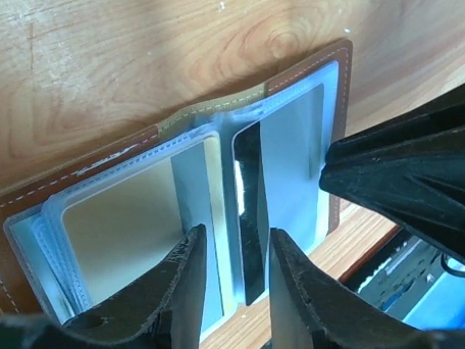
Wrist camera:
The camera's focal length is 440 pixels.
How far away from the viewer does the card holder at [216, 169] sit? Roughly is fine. 6 inches, roughly.
